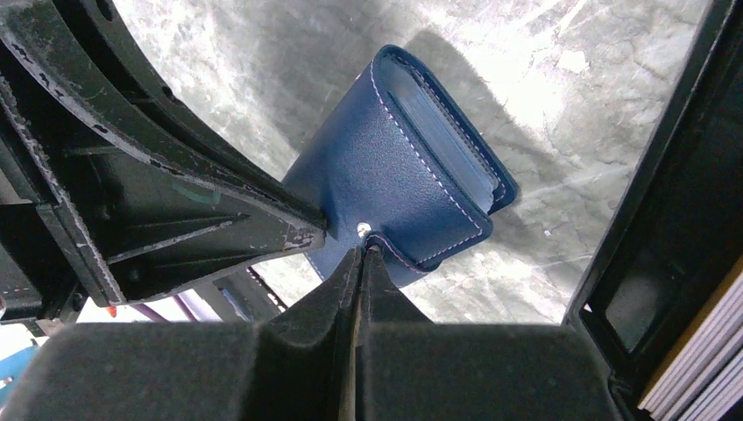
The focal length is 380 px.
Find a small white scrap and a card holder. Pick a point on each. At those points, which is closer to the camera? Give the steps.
Small white scrap: pixel (571, 61), depth ~ 11.3 cm
Card holder: pixel (400, 173), depth ~ 13.4 cm
Depths: 11.3 < 13.4
Closer to the camera: small white scrap
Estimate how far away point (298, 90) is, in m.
0.19
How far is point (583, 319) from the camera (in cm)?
10.6
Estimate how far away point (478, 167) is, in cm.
13.6
